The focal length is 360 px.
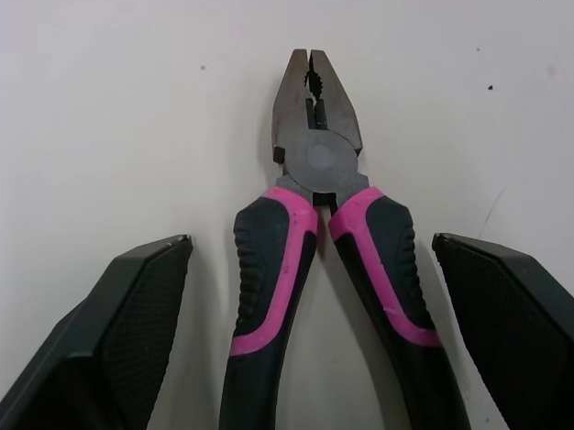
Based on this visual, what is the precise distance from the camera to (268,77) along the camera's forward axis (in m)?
0.12

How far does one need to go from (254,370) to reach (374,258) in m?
0.04

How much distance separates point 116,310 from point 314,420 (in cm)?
5.8

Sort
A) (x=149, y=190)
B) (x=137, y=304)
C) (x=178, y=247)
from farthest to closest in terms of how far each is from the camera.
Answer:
(x=149, y=190) > (x=178, y=247) > (x=137, y=304)

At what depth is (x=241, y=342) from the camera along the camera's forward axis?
0.245ft

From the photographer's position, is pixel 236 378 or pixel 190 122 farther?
pixel 190 122

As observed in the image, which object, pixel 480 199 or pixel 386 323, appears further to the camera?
pixel 480 199

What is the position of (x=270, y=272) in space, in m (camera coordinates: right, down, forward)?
(-0.004, 0.013, 0.083)

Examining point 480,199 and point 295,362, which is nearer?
point 295,362

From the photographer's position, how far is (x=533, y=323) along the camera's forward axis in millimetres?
62

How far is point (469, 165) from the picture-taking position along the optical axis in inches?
4.66

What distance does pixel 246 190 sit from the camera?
11.2 cm

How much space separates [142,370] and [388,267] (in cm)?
5.7

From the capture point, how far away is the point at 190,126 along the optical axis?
0.12 m

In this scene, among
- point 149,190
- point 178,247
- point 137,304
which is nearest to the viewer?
point 137,304

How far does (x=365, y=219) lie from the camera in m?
0.09

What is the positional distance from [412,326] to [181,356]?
58 mm

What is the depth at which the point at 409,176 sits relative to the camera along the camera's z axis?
0.382 ft

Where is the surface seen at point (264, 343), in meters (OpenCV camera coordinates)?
(-0.005, 0.027, 0.076)

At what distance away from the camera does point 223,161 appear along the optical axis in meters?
0.11

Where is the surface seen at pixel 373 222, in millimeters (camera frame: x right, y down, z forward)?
(22, 2, 90)

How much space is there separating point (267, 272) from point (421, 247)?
0.05m
